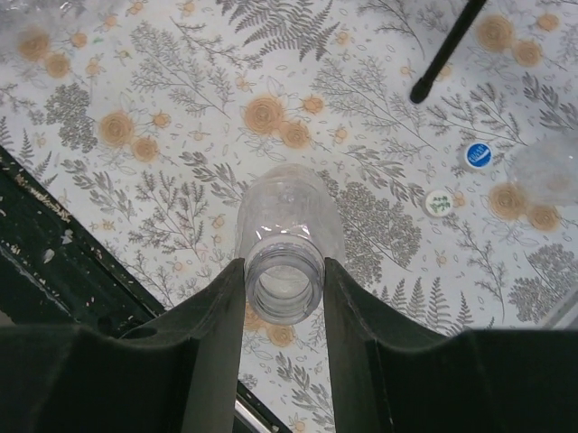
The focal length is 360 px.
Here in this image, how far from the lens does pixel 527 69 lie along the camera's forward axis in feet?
1.23

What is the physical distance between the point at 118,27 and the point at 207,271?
30.0cm

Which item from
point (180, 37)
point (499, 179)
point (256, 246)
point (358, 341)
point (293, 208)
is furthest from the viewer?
point (180, 37)

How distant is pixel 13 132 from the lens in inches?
16.31

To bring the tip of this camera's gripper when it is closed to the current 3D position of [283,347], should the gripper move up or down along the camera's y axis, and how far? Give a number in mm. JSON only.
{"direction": "down", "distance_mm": 121}

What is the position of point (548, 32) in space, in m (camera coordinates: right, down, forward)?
(0.277, -0.201, 0.375)

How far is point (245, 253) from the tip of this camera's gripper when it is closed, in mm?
18

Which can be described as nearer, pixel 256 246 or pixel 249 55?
pixel 256 246

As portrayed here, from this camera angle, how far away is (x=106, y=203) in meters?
0.41

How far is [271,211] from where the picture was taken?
158 mm

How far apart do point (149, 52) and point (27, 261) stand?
0.929 feet

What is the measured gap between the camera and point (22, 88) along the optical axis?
1.358 feet

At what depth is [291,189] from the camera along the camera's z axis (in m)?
0.17

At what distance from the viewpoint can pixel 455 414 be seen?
38 millimetres

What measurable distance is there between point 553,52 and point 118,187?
1.635 feet

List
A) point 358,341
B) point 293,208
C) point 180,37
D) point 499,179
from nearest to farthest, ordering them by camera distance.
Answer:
point 358,341 → point 293,208 → point 499,179 → point 180,37

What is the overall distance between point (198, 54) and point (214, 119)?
0.08 meters

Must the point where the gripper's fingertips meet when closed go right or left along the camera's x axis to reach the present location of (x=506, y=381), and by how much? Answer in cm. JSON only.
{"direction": "right", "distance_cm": 2.1}

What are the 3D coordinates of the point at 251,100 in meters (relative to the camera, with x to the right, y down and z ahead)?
(-0.042, -0.134, 0.396)

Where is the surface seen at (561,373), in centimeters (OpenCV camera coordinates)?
(2.4, 1.4, 3.1)

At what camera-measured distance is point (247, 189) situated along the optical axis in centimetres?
39.5

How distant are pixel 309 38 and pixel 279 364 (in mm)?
364

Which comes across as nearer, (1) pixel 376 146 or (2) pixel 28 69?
(1) pixel 376 146

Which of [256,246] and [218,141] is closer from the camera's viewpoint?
[256,246]

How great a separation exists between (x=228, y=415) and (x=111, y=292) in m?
0.36

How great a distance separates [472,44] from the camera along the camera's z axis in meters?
0.38

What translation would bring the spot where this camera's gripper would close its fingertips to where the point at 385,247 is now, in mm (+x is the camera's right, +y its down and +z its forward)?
(105, 10, 235)
